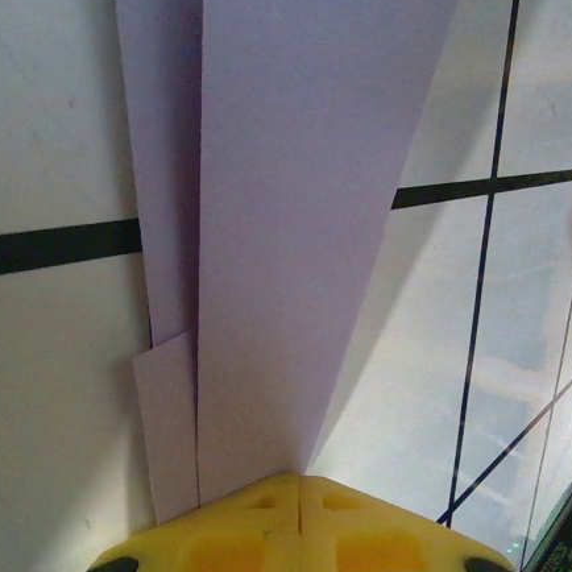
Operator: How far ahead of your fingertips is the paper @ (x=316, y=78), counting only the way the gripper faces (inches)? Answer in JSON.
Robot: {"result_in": 0.6}
